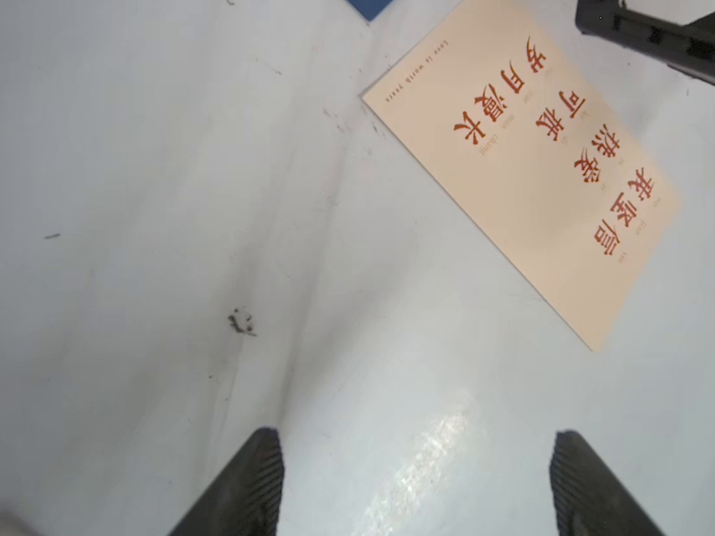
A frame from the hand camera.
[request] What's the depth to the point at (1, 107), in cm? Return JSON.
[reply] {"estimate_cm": 14.5}
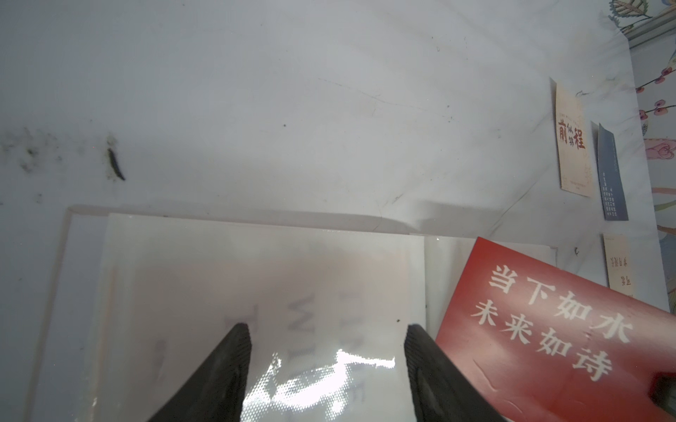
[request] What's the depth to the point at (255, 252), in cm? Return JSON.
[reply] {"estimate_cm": 12.2}
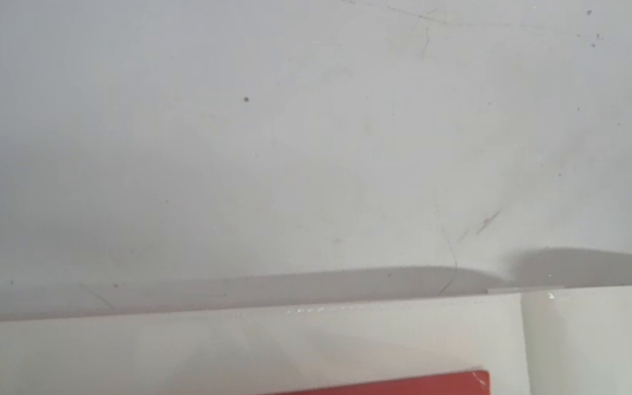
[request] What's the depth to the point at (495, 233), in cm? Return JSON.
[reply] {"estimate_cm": 18.5}
